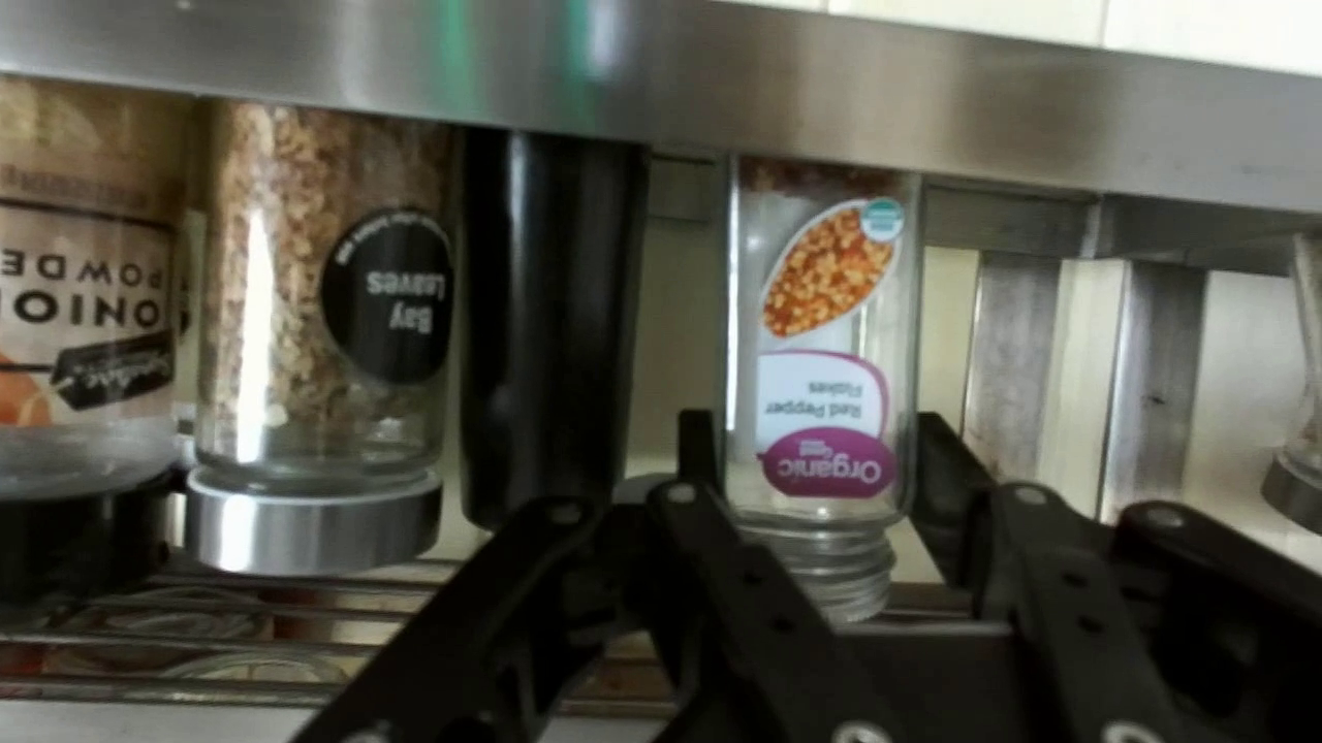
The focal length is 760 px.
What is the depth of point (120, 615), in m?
0.176
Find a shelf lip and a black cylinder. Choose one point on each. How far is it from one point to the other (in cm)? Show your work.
Shelf lip: pixel (695, 73), depth ≈ 12.4 cm
Black cylinder: pixel (553, 187), depth ≈ 14.0 cm
Gap across the image ≈ 3.0 cm
Depth gap = 14.0 - 12.4 = 1.6 cm
Straight-line distance = √(gap across the image² + depth gap²) = √(3.0² + 1.6²) = 3.4 cm
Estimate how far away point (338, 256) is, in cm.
12.2
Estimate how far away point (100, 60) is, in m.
0.115
